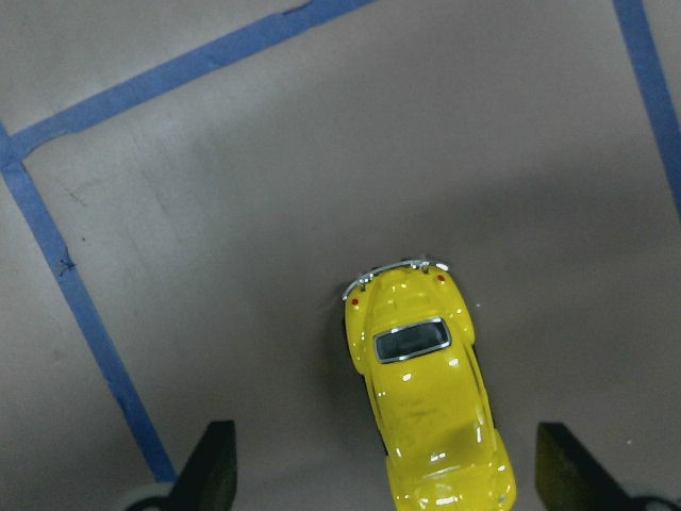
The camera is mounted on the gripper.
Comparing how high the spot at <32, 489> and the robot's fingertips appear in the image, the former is lower.
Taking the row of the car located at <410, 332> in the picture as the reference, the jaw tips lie below it.
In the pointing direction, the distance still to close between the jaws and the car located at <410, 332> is 13 mm.
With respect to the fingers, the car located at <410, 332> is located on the right.
